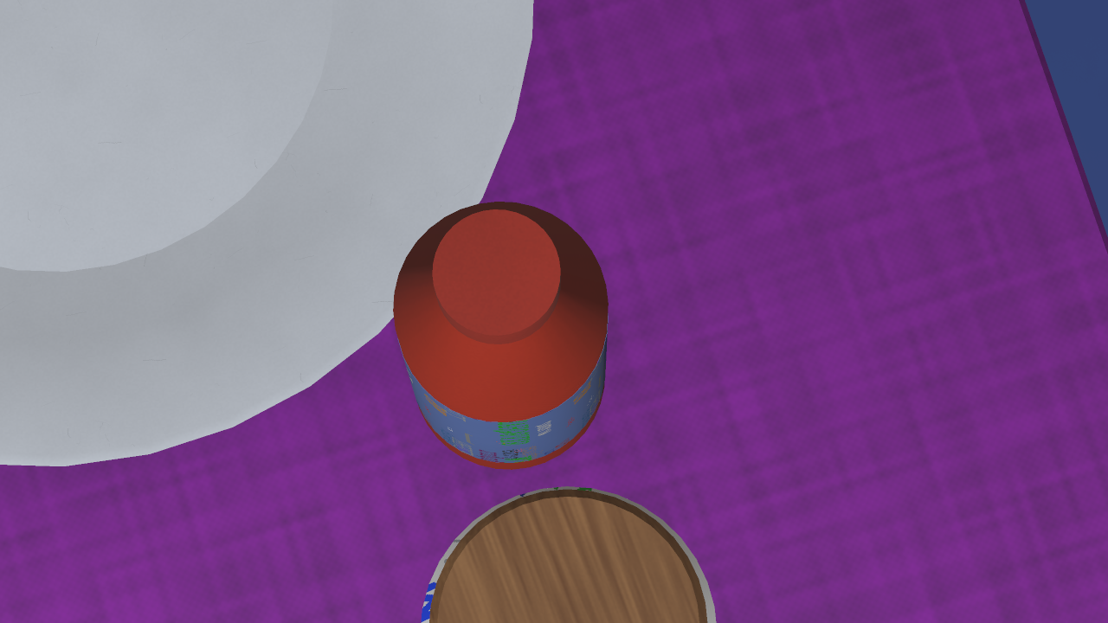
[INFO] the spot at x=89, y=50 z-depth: 103 cm
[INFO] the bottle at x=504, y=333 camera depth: 86 cm
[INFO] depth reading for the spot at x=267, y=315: 100 cm
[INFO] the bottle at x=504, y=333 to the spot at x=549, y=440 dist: 12 cm
